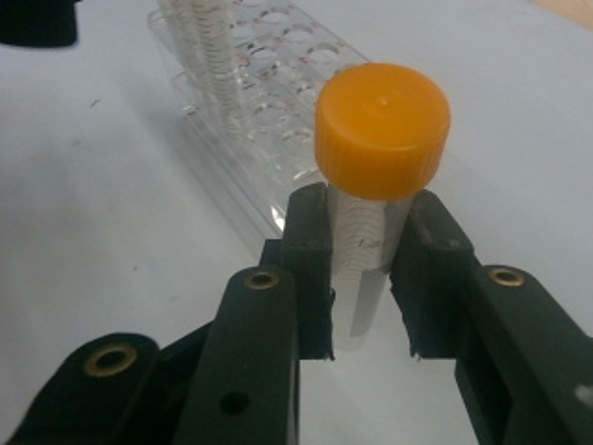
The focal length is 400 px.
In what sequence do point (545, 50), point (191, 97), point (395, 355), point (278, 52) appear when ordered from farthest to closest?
point (545, 50), point (191, 97), point (278, 52), point (395, 355)

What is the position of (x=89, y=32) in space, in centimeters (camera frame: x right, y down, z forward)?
(-17.9, -16.6, 36.6)

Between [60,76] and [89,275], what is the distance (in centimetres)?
19.0

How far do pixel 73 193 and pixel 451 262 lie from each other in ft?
0.846

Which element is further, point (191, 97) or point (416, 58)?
point (416, 58)

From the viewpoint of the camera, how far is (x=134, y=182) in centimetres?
26.6

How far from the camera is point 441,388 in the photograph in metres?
0.181

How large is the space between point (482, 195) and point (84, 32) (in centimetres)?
35.7

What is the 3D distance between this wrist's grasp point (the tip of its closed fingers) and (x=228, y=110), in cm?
11.9

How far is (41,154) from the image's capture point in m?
0.286

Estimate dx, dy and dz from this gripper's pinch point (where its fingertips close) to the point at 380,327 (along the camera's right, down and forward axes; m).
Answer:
(0.024, 0.046, 0.089)

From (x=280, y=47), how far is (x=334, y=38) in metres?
0.030

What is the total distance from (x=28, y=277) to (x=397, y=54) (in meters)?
0.297

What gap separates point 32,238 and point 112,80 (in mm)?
144

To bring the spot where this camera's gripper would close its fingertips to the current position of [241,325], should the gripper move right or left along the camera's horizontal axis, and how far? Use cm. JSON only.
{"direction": "left", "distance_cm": 2.7}

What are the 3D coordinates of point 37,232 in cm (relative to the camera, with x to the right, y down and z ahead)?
(-15.1, 0.6, 25.0)

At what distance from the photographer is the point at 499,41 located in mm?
322

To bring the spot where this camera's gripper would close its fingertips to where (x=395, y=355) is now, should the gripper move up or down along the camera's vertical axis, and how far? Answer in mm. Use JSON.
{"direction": "down", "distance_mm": 58}

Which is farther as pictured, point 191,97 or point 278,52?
point 191,97

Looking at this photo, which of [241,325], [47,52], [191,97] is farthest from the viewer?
[47,52]

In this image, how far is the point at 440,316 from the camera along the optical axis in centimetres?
7.5

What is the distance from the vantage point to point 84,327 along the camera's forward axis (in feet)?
0.701

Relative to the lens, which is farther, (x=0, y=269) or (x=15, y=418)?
(x=0, y=269)

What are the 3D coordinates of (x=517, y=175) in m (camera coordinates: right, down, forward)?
(0.141, -0.030, 0.245)

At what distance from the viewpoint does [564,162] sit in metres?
0.247

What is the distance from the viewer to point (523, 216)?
22.8cm

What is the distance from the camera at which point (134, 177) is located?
0.269 metres
